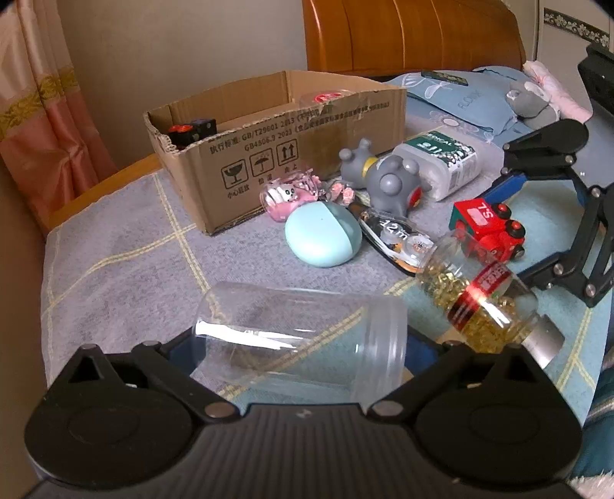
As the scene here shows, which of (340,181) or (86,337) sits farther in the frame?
(340,181)

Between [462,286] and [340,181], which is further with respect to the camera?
[340,181]

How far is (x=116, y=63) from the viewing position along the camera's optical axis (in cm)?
55.1

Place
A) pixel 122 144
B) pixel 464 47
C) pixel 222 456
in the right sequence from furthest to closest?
pixel 464 47, pixel 122 144, pixel 222 456

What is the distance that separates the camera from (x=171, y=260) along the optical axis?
0.208 meters

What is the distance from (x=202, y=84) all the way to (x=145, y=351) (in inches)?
36.45

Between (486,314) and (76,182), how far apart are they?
2.288ft

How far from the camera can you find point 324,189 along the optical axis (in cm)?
25.9

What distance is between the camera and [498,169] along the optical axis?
28.0cm

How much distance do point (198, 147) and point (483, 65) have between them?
1.624 meters

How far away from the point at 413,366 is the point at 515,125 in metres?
0.953

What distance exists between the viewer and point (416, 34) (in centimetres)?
78.6

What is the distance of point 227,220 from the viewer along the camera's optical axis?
8.84 inches

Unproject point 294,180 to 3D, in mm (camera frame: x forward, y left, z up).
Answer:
(231, 7, 63)

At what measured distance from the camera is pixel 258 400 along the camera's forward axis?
0.135 meters

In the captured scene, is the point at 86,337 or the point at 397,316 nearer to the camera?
the point at 397,316

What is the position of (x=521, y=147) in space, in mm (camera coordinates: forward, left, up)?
(174, -182, 92)

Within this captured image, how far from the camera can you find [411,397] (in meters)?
0.061

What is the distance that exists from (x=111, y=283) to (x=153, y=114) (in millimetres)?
267

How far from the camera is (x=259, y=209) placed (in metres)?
0.239

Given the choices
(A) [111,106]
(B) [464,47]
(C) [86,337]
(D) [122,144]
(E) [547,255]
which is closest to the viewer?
(C) [86,337]

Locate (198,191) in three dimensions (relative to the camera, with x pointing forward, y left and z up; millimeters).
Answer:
(193, 76, 48)

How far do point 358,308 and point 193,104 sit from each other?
39.1 centimetres
